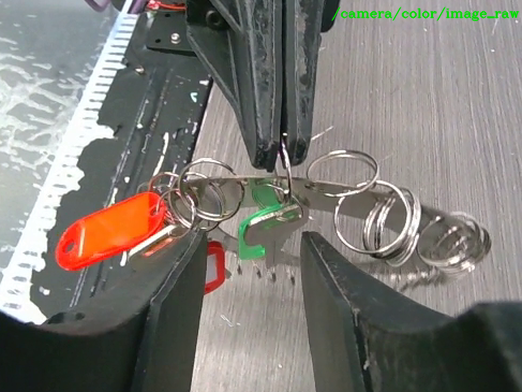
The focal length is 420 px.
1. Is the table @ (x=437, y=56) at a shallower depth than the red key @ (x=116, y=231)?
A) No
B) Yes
A)
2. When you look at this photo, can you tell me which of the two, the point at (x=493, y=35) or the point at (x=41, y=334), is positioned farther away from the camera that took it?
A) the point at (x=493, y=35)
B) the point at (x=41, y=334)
A)
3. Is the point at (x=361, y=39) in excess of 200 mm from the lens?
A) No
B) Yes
B)
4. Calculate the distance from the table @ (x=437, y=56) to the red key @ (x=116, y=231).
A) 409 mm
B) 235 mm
A)
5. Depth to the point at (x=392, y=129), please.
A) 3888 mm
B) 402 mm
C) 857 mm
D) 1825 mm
B)
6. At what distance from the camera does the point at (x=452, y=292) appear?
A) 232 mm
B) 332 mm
B)
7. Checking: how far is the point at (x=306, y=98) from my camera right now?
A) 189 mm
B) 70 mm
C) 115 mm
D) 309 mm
C)
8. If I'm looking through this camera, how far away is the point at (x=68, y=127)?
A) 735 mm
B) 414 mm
B)
